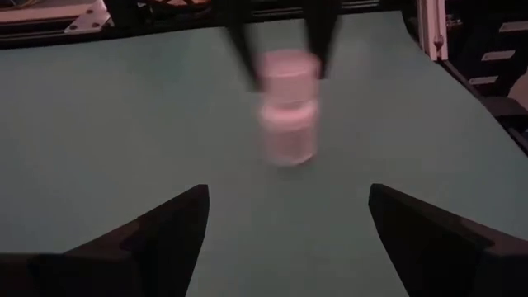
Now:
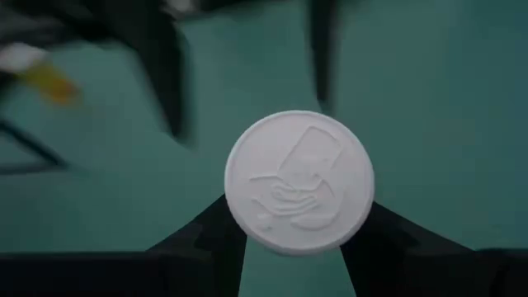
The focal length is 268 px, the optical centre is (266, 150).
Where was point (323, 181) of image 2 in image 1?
moved
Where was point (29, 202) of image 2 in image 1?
out of view
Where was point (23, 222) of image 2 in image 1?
out of view
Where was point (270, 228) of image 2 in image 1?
moved
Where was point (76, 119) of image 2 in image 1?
out of view
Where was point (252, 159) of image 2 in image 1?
moved
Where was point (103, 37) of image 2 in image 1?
moved
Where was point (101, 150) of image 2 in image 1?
out of view
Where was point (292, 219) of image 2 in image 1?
moved
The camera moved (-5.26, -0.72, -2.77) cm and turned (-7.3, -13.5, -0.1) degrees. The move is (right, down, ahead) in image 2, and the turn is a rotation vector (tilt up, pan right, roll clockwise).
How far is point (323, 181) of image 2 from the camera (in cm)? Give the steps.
Same point in image 1: it moved, so can't triangulate
Depth ≈ 5.7 cm
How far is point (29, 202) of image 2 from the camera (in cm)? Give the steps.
Same point in image 1: out of view, so can't triangulate
Depth ≈ 30.1 cm
